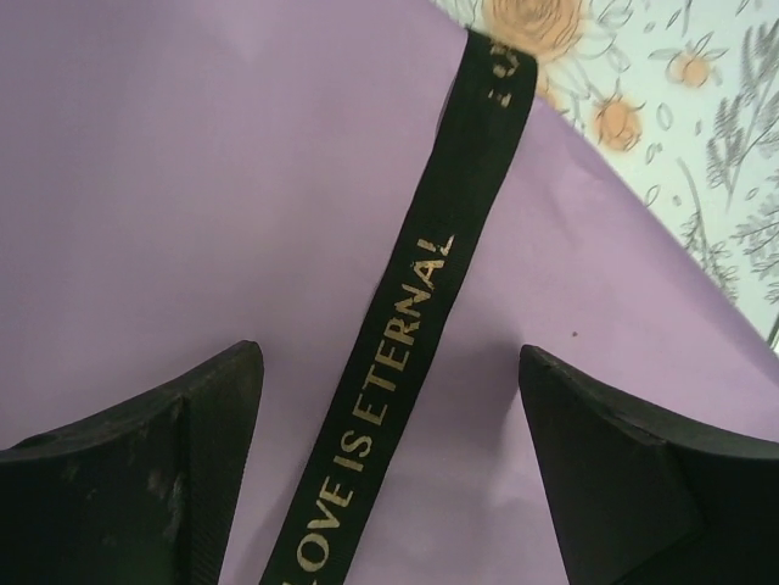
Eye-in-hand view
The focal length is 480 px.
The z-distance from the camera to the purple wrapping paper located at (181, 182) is 13.6 cm.
